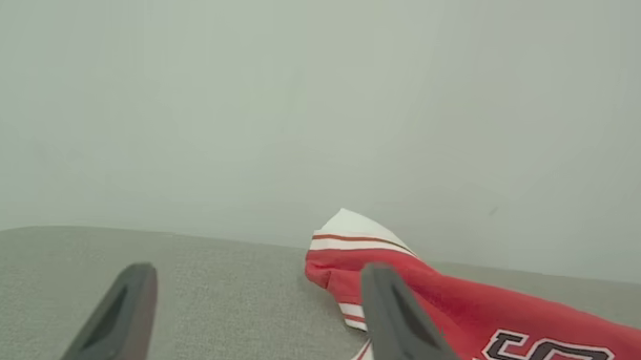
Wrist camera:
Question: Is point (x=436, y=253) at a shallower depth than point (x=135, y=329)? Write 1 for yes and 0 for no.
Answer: 0

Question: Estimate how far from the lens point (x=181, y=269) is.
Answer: approx. 409mm

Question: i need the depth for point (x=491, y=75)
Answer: approx. 636mm

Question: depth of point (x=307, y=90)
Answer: approx. 628mm

